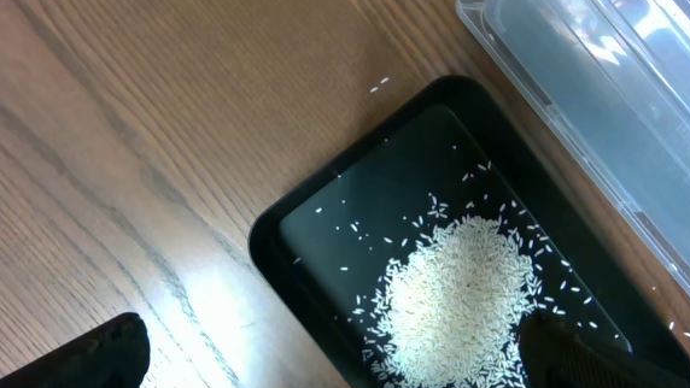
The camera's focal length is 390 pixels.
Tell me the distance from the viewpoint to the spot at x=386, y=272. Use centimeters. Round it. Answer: 29 centimeters
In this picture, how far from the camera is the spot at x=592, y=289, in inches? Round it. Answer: 12 inches
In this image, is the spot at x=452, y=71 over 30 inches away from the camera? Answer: nope
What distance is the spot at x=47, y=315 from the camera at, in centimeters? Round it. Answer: 27 centimeters
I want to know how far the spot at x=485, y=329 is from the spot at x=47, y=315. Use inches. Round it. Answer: 13 inches
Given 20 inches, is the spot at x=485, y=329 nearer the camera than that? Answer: yep
